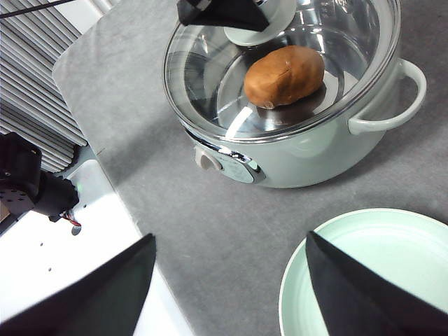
Exceeds 0.04m in width: the potato @ (283, 76)? (yes/no)
yes
How long does the potato @ (283, 76) measure from end to end? A rough figure will do. Answer in a sentence.
A ruler laid along the potato @ (283, 76) would read about 0.09m.
Checking: how far is the closed steamer @ (294, 140) from my camera right now? A rough figure will do. Answer in a sentence.
The distance from the camera to the closed steamer @ (294, 140) is 0.28m.
